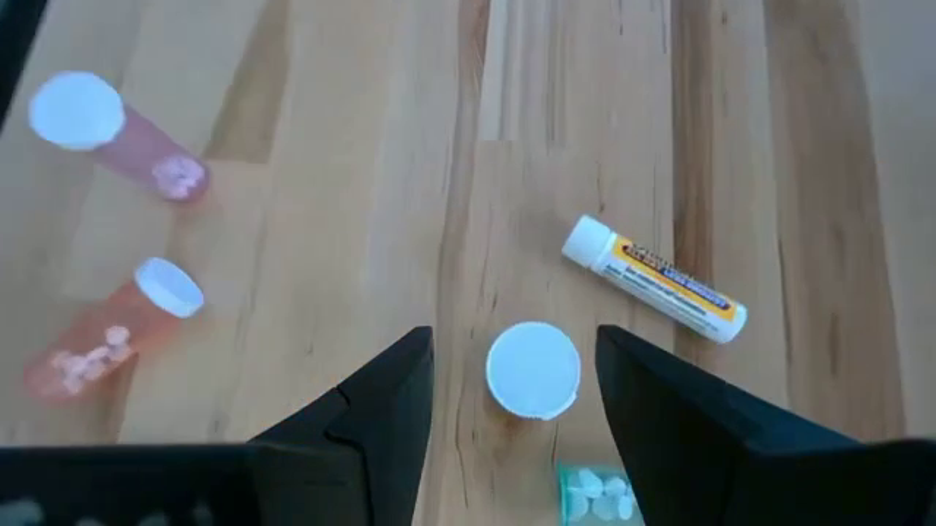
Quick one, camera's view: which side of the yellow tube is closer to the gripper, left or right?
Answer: left
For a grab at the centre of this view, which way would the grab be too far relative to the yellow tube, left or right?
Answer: left
